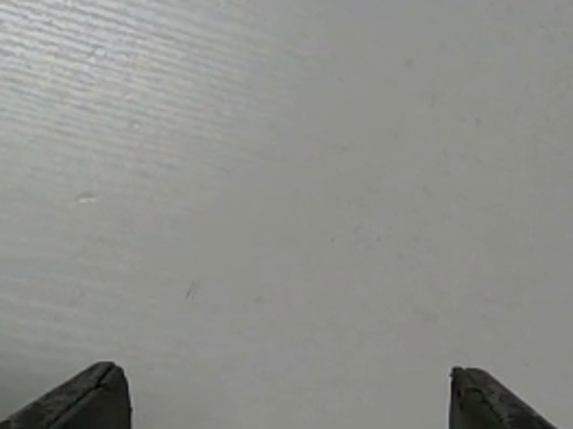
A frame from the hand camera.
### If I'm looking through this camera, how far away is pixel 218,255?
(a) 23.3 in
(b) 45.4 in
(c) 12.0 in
c

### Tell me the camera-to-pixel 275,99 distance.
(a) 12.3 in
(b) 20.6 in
a

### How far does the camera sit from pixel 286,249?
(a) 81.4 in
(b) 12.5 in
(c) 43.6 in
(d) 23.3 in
b

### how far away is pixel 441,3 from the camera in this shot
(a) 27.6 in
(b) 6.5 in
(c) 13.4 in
c

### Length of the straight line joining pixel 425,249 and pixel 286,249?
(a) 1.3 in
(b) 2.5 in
b

